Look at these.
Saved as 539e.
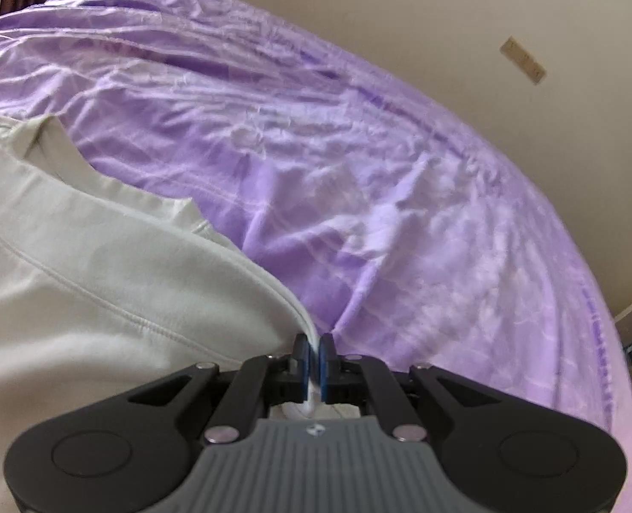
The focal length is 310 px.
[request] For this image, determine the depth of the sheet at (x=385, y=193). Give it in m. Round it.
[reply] 0.35
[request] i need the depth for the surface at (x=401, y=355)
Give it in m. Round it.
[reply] 0.22
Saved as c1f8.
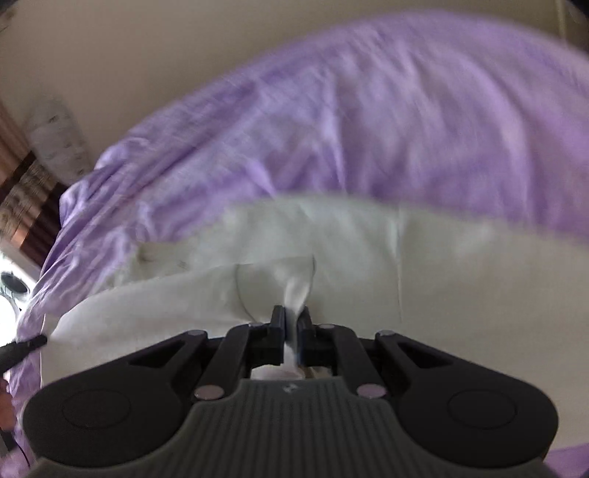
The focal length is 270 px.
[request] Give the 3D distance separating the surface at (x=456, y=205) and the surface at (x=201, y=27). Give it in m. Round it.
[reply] 1.59
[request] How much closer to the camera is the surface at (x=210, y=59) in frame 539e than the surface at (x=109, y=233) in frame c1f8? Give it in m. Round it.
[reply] 0.06
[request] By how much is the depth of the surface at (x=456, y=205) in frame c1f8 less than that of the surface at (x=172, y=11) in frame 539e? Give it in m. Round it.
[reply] 0.21
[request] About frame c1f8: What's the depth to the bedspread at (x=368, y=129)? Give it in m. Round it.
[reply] 0.32
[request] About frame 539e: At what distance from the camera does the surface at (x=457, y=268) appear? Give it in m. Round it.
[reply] 0.31
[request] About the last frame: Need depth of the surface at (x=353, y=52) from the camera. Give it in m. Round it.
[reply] 0.51
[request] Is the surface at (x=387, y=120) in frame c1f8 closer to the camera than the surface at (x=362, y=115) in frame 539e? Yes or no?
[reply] yes
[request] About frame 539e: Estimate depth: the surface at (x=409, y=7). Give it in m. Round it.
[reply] 1.05
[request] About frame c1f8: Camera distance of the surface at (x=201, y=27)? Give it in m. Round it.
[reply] 1.10
